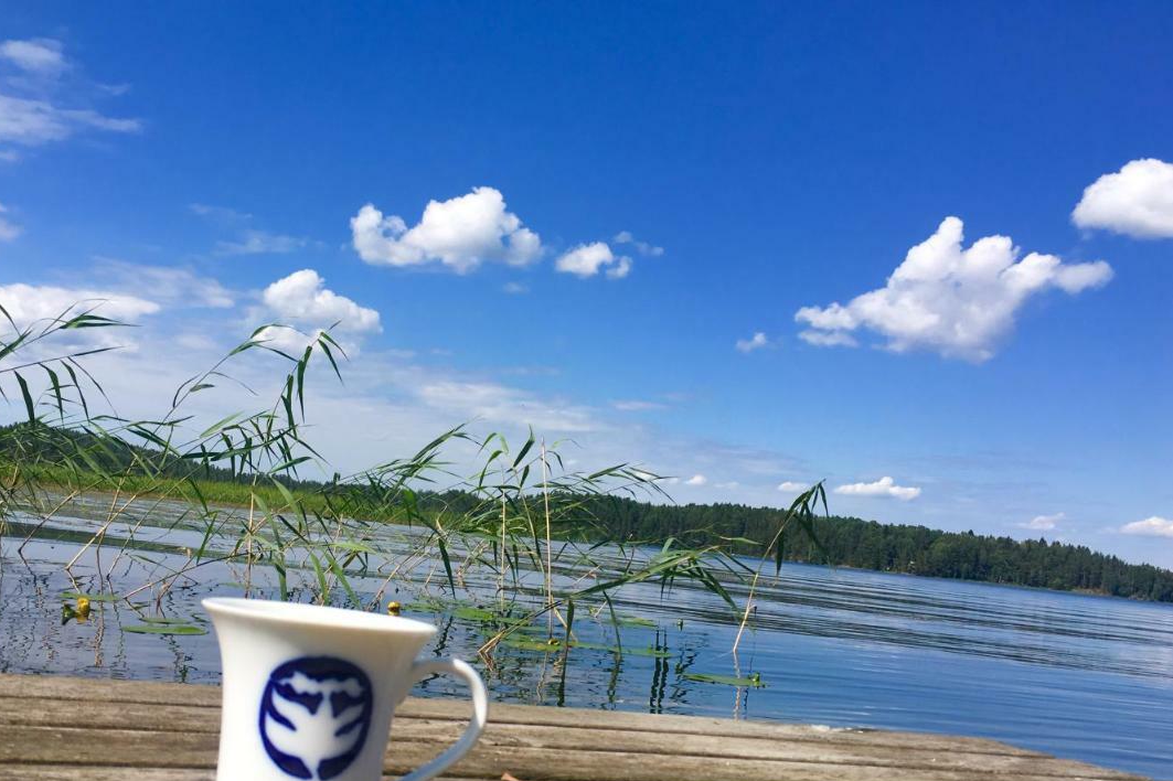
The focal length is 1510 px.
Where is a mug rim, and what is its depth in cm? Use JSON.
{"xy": [316, 616], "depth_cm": 56.4}
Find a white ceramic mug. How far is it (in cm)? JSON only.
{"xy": [313, 729], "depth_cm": 53.3}
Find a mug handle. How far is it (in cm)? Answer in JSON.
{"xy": [454, 749], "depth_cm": 56.2}
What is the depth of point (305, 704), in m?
0.531
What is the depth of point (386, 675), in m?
0.543
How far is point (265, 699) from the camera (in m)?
0.536
